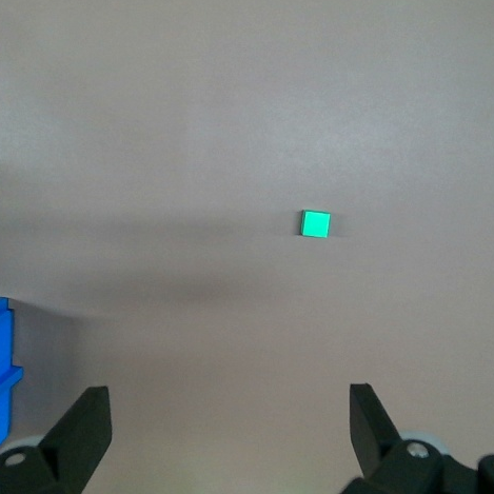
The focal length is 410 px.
In the camera picture, the jaws need to travel toward the green cube by going up.
Counting only the direction the gripper points, the green cube is ahead of the jaw tips by 42.9 cm.
Measured left/right from the fingertips, the green cube sits 9.6 cm right.
